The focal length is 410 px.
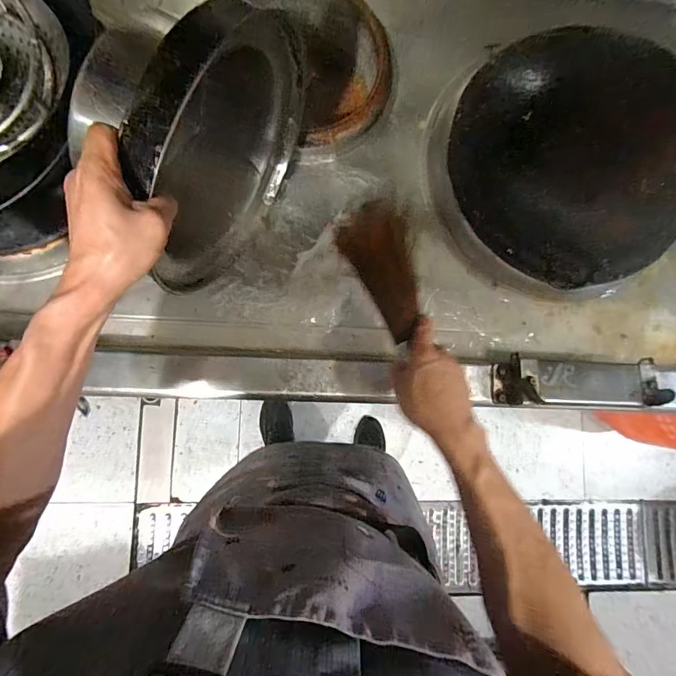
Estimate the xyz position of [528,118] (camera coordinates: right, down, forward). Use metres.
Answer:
(0.262, -0.303, 0.566)

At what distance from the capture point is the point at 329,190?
0.663 metres

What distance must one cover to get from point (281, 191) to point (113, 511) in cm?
118.1

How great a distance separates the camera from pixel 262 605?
9.13 inches

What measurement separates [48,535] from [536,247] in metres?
1.524

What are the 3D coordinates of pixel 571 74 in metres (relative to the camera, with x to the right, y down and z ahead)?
(0.306, -0.345, 0.536)

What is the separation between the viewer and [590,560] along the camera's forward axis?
1.410 metres

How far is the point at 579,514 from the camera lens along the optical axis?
142.5 centimetres

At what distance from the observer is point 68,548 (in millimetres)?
1259

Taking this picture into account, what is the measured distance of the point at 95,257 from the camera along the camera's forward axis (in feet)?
1.024

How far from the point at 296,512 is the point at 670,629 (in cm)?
172.7

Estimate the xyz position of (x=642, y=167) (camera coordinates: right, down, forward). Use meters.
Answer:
(0.386, -0.215, 0.518)

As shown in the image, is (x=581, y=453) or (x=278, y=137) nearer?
(x=278, y=137)

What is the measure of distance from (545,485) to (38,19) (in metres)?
1.698

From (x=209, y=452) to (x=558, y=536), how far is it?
1.219 m

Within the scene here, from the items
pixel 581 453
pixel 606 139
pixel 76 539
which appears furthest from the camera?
pixel 581 453

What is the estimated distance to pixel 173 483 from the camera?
131.3 centimetres

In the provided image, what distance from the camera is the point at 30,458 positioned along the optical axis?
1.022 feet

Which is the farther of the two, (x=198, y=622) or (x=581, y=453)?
(x=581, y=453)

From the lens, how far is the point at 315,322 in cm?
63.0

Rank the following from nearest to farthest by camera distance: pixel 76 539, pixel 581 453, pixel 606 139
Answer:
pixel 606 139 < pixel 76 539 < pixel 581 453

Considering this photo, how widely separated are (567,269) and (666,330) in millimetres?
243

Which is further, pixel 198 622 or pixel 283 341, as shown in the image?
pixel 283 341
